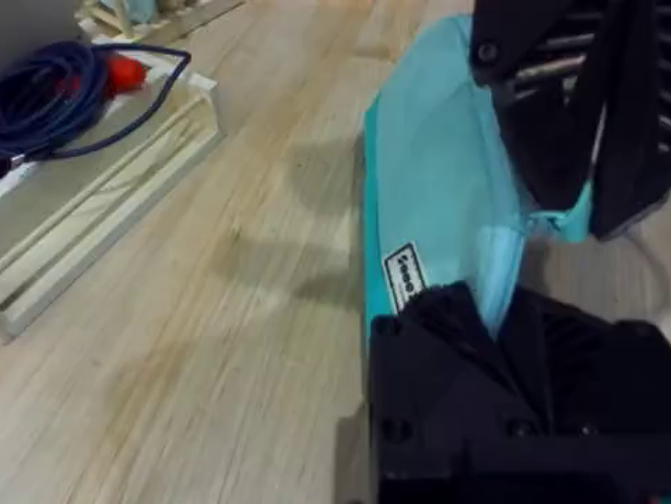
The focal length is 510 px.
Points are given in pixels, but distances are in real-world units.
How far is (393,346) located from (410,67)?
142 millimetres

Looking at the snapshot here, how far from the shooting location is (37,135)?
277 millimetres

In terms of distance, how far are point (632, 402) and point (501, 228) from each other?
0.07 metres

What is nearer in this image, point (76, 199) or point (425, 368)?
point (425, 368)

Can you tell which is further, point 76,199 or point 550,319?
point 76,199

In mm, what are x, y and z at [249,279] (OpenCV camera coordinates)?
(-47, 15, 286)

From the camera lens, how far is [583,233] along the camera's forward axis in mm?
166

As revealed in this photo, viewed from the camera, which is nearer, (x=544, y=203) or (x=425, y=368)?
(x=425, y=368)

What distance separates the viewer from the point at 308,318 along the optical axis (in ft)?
0.89

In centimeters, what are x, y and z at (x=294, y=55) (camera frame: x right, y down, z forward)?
(-3.3, -15.8, 41.4)

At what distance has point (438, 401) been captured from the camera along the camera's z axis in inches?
5.22

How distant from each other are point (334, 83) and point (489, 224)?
0.25m

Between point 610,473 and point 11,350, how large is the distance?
0.873 feet

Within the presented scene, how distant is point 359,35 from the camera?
0.43 meters

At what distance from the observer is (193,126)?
336 mm

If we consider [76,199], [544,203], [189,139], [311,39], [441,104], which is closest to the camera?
[544,203]

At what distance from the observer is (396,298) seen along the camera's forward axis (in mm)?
208

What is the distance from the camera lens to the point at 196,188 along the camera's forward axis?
32.5 cm

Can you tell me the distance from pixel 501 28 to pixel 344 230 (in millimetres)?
177

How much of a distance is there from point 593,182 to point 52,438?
0.25 m

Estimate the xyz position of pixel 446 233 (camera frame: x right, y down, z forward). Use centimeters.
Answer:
(4.3, -0.7, 19.6)

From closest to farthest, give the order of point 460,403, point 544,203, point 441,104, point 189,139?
point 460,403 < point 544,203 < point 441,104 < point 189,139

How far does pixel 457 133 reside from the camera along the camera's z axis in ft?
0.65
